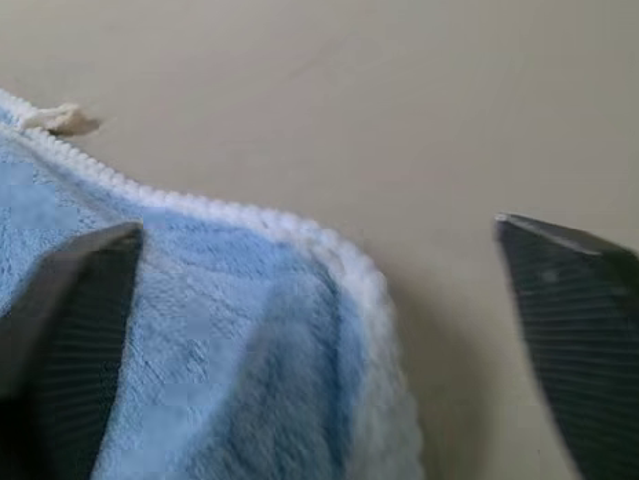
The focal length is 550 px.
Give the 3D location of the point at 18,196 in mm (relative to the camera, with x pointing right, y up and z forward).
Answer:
(-96, 14, 164)

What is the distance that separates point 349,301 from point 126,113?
0.152m

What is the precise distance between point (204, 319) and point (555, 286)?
0.074 meters

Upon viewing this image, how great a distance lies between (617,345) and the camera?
0.072m

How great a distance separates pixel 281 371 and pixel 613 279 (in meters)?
0.059

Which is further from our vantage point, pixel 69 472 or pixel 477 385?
pixel 477 385

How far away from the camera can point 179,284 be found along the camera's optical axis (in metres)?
0.135

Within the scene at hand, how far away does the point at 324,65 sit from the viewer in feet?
0.685

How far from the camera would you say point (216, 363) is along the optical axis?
0.114 metres

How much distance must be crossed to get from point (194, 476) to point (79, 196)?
103mm

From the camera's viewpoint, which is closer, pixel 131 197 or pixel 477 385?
pixel 477 385

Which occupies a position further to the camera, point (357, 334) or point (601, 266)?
point (357, 334)

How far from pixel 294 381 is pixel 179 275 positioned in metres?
0.048

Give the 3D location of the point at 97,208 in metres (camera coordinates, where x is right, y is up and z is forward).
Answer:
(-0.068, 0.009, 0.161)

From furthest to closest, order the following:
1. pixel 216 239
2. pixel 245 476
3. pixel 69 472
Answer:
pixel 216 239 → pixel 245 476 → pixel 69 472

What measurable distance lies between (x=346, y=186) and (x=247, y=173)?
0.035 m

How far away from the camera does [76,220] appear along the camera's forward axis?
15.6cm

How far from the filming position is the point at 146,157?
197mm

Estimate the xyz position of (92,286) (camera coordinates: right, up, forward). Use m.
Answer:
(-0.032, -0.006, 0.073)

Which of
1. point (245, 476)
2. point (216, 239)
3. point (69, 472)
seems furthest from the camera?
point (216, 239)

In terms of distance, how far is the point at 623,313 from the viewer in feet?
0.234

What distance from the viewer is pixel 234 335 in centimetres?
11.9

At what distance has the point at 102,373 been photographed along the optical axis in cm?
7.7
